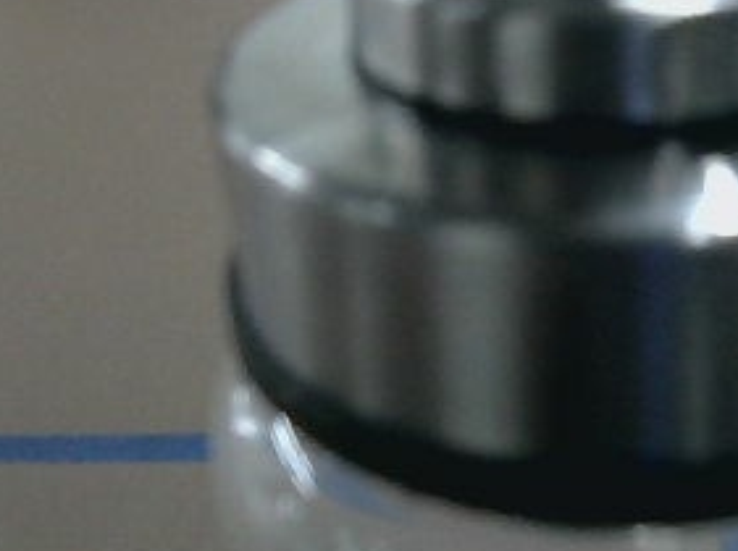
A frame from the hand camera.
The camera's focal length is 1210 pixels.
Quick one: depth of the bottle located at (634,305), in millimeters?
It's roughly 155 mm from the lens.
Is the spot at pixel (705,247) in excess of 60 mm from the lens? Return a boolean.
true
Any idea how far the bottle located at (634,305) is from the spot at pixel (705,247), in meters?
Roughly 0.012 m.
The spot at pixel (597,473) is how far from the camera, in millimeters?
Maybe 168 mm.
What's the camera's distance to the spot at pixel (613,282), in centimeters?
The depth is 15.3 cm.
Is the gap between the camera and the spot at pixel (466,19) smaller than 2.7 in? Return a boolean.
false
